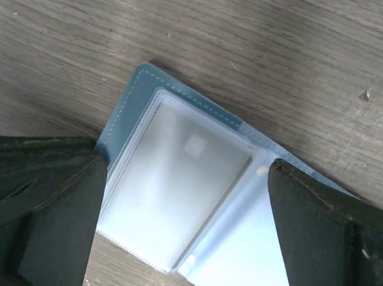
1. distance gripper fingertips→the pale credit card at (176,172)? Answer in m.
0.02 m
